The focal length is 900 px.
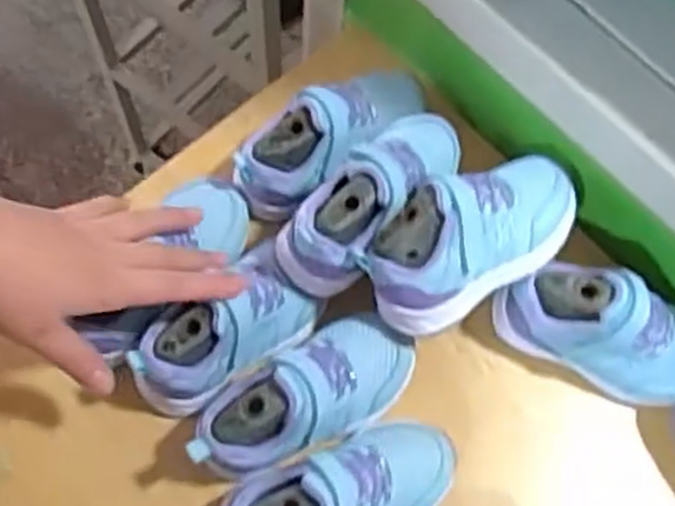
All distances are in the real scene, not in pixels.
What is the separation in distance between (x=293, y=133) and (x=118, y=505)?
0.273 meters

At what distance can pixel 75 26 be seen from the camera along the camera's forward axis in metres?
1.595

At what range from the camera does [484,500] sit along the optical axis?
1.970 feet

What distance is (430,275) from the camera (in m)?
0.565

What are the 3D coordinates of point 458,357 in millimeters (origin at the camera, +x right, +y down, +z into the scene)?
(86, 74, 638)

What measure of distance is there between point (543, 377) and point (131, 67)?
705 mm

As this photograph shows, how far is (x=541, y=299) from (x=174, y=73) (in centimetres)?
67.7

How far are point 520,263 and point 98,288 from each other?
0.265 metres

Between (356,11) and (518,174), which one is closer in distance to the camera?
(518,174)

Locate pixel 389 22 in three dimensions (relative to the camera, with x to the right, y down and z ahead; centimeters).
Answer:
(4.0, -17.7, 69.2)

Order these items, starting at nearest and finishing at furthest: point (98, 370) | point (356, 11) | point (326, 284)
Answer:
point (98, 370), point (326, 284), point (356, 11)

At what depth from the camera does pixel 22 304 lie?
1.592 feet

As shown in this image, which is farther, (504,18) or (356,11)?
(356,11)

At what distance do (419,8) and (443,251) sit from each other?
0.203 m

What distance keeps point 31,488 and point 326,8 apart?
0.439 meters

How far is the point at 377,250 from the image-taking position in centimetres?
56.1

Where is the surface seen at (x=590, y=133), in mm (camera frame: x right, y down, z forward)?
(169, -80, 598)

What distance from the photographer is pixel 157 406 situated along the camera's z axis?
595mm

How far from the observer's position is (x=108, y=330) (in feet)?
1.901

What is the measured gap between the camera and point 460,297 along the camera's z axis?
1.889ft

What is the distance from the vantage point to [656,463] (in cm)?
62.3

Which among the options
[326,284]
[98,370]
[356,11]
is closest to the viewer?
[98,370]
